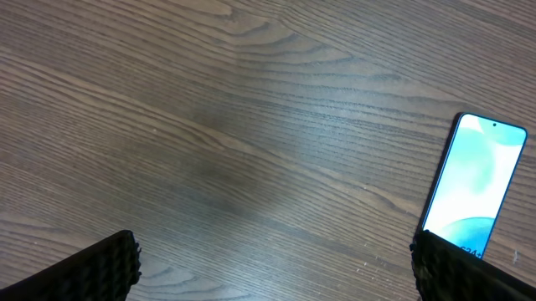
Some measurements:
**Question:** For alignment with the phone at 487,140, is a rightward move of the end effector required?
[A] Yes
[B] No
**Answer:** A

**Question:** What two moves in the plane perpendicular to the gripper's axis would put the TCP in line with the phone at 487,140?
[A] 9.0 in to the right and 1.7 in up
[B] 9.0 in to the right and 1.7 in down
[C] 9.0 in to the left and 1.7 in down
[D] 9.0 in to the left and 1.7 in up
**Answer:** B

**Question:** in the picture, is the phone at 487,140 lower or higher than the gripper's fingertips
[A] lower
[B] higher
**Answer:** B

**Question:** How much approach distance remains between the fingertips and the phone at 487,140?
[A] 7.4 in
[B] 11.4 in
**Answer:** A

